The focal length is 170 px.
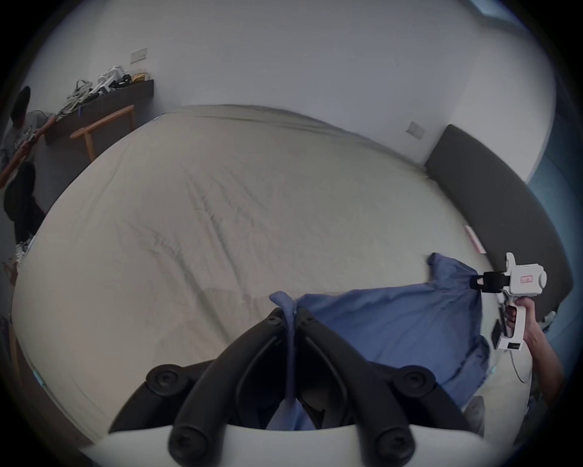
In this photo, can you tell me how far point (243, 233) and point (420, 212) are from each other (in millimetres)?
635

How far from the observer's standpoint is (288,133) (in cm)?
67.7

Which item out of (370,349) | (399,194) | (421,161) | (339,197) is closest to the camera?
(370,349)

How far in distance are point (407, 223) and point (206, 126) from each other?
0.847m

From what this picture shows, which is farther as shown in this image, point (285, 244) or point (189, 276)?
point (285, 244)

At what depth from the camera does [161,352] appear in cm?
13.9

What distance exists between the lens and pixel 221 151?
17.98 inches

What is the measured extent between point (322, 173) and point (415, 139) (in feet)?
3.897

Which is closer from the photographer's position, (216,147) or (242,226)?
(242,226)

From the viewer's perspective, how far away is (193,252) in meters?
0.241

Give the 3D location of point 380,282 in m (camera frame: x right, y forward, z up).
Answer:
(0.169, 0.294, -0.092)

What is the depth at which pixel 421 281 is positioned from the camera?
319 mm

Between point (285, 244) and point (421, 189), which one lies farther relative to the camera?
point (421, 189)

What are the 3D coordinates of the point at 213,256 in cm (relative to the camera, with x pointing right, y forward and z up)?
(-12.1, 24.7, -3.4)

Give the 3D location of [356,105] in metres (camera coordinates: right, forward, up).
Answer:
(0.433, 0.894, 0.862)

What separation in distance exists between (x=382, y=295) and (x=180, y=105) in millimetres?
1493

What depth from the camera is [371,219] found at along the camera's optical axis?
414mm

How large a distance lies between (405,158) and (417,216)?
3.051 feet

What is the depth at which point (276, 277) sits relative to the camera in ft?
0.835

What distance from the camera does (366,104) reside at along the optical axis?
878 mm

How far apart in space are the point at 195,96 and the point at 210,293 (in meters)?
1.286

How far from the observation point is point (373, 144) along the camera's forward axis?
3.219 feet

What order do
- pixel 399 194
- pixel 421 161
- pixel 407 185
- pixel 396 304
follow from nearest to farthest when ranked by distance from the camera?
pixel 396 304 < pixel 399 194 < pixel 407 185 < pixel 421 161
